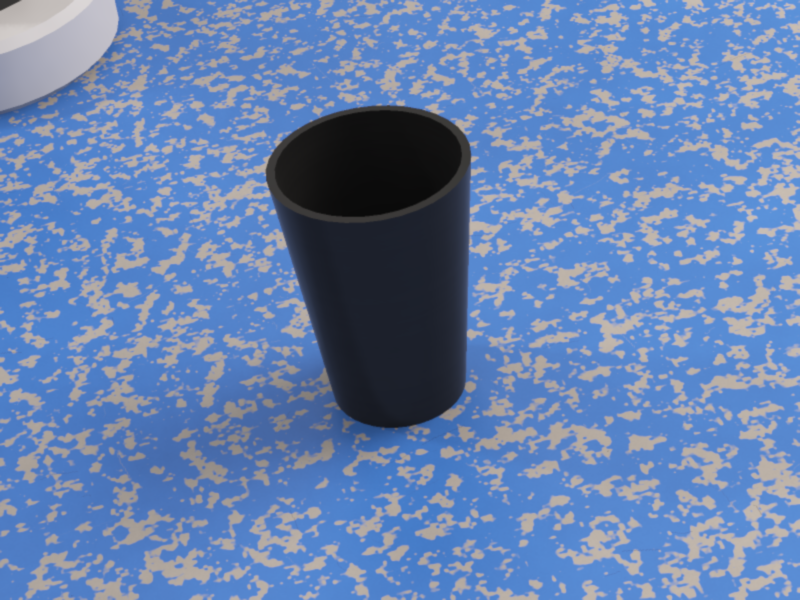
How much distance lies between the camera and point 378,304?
67.3 cm

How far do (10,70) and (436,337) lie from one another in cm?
29.3

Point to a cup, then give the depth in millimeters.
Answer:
[383, 264], 661 millimeters

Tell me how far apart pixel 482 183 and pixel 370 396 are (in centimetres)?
15.1

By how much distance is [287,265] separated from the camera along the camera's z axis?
2.612ft

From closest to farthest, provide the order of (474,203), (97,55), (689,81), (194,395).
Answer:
(194,395) → (474,203) → (689,81) → (97,55)

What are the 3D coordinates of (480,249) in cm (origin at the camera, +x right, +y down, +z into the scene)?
(3.1, -1.9, 79.1)

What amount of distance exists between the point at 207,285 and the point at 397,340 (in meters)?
0.131

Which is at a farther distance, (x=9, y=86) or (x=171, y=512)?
(x=9, y=86)

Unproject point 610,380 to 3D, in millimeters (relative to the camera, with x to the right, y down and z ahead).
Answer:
(74, 28, 722)

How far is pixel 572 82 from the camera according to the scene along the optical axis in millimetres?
878

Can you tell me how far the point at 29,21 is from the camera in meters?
0.899

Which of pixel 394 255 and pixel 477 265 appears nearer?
pixel 394 255

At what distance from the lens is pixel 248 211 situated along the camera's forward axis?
2.716 feet

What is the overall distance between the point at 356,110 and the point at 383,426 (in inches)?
4.32

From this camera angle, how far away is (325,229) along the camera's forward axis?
2.145 ft

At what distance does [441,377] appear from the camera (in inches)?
27.78

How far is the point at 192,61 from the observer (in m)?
0.926
